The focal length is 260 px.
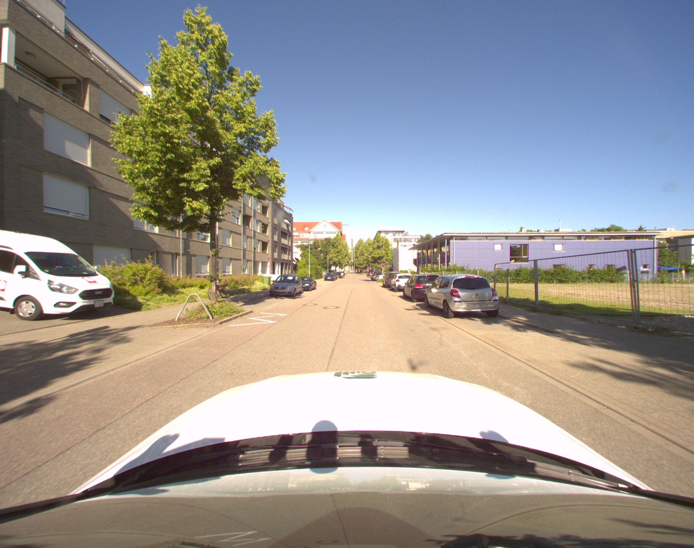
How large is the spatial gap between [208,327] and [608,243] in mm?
51732

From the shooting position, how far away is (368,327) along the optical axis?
7.39 m

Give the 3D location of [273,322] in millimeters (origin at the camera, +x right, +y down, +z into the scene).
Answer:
(-2574, 1609, 8551)

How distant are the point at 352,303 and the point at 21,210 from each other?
1496 centimetres

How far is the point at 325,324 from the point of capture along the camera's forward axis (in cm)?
801

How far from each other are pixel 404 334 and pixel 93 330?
819 cm

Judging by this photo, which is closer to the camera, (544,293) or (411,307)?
(411,307)

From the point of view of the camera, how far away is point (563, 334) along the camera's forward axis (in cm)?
607

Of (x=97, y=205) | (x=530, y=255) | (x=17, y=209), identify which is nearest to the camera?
(x=17, y=209)

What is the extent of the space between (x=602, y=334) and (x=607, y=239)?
160ft

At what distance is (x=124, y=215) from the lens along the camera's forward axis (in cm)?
1603

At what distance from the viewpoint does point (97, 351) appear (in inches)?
204

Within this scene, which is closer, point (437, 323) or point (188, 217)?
point (437, 323)

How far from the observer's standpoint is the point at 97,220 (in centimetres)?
1437

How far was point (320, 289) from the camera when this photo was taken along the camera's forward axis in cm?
2446

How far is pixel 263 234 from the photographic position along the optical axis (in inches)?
1558

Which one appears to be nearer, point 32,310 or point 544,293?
point 32,310

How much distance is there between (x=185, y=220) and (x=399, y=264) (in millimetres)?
68734

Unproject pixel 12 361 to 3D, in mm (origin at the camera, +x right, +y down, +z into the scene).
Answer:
(-5917, 1535, 4528)

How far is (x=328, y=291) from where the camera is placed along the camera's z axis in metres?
22.6

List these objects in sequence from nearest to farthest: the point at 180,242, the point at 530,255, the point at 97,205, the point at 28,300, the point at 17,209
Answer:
the point at 28,300 → the point at 17,209 → the point at 97,205 → the point at 180,242 → the point at 530,255

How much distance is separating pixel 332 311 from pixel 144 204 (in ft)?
23.1

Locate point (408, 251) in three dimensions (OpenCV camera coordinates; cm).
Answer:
(1641, -591, 7469)
